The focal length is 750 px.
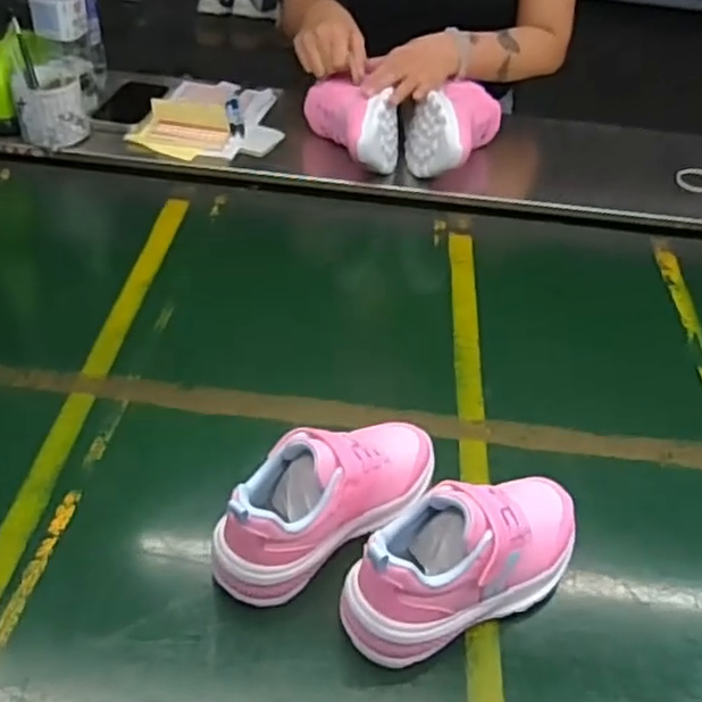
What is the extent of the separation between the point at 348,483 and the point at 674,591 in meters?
0.273

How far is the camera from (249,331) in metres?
1.086

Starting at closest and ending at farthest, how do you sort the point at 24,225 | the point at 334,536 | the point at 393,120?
the point at 334,536 < the point at 393,120 < the point at 24,225

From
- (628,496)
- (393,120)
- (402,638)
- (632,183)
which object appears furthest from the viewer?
(632,183)

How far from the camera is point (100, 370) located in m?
0.704

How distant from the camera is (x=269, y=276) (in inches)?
41.98

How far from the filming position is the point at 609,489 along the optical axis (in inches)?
25.93

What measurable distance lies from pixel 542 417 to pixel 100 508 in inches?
26.14

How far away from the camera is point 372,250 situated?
1.066 meters

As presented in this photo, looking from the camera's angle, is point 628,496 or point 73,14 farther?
point 73,14

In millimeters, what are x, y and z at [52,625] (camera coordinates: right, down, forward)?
(-206, 190, 520)

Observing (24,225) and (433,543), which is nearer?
(433,543)

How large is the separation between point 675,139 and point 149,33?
1387mm

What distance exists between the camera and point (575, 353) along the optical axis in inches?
41.14

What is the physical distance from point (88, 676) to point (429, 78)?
0.775 meters

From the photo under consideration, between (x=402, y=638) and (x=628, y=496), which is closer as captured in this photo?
(x=402, y=638)

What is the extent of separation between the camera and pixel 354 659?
521 mm

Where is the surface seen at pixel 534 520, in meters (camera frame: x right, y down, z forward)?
(0.134, 0.124, 0.550)

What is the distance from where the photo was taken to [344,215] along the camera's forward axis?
104.2cm

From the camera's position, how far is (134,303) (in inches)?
30.79

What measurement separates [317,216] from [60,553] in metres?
0.611

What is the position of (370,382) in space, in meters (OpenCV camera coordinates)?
(0.030, 0.047, 1.138)

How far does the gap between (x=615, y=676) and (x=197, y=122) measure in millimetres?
827
